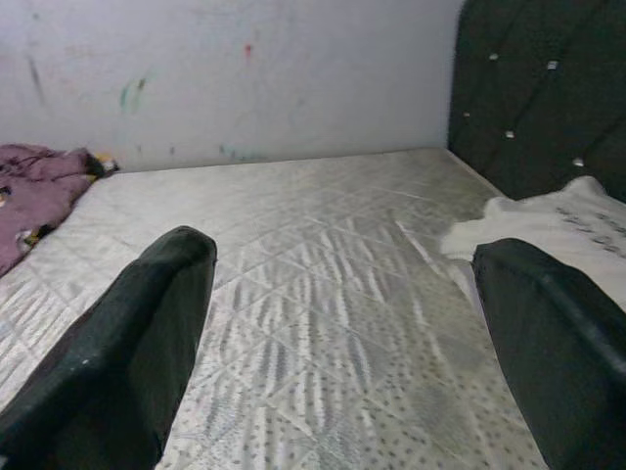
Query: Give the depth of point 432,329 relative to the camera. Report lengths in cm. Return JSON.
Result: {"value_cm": 67.7}
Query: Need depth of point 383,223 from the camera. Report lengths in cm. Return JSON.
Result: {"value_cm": 101.0}
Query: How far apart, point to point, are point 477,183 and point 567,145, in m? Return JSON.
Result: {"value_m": 0.347}
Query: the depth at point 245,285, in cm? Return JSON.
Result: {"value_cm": 81.4}
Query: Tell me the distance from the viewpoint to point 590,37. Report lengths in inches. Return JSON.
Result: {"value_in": 29.8}
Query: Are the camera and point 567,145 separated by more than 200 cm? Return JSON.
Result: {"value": false}
